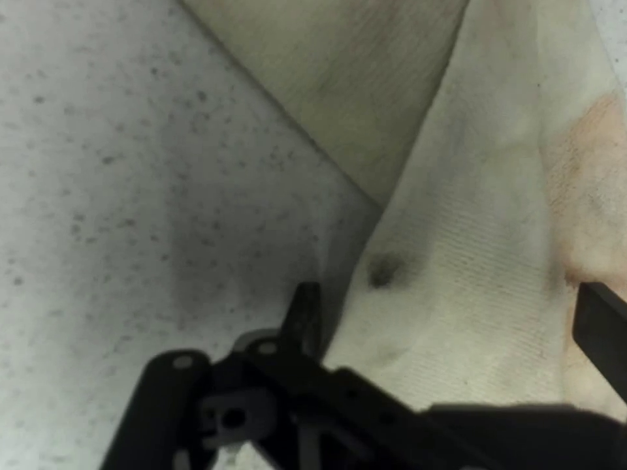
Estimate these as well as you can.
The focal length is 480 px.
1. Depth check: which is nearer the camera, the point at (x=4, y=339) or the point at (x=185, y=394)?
point at (x=185, y=394)
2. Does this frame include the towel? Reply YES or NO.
YES
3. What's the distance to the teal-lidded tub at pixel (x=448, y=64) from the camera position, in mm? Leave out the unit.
not found
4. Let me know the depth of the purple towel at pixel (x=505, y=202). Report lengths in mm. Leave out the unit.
no purple towel visible
